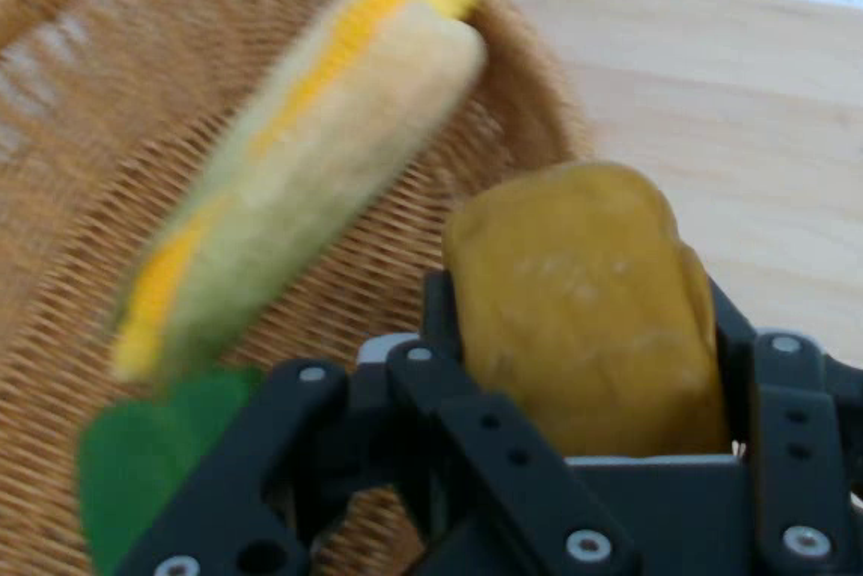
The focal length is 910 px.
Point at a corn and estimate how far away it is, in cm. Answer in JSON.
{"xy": [312, 169], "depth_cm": 29.8}
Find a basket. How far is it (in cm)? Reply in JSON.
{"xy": [56, 122], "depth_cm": 37.3}
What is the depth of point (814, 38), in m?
0.369
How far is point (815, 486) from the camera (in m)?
0.103
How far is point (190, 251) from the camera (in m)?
0.309
